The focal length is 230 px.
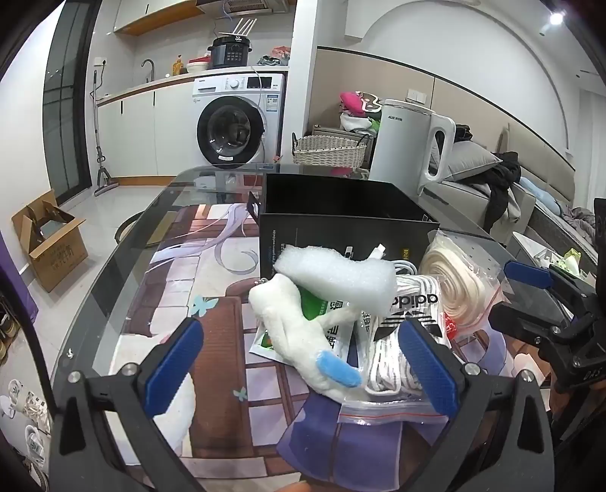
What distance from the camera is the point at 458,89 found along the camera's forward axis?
134.3 cm

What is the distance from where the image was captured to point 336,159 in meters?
1.169

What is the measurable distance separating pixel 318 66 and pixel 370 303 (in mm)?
2026

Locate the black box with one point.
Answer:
(341, 211)

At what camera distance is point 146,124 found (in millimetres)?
1342

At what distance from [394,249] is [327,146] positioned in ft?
4.555

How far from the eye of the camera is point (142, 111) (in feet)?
4.177

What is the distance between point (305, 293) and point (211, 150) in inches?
57.62

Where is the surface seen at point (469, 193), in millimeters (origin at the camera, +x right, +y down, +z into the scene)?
(1065, -370, 1165)

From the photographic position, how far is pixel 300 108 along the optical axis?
4.066ft

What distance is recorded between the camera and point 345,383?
11.9 centimetres

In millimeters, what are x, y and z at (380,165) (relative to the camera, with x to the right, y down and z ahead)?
(191, -206, 511)

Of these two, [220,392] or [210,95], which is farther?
[210,95]

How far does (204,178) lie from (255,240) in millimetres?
302

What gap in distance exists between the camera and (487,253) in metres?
0.332

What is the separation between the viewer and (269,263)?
196 millimetres

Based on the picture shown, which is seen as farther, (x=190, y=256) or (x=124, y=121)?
(x=124, y=121)

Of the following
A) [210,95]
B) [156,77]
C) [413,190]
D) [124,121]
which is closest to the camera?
[413,190]
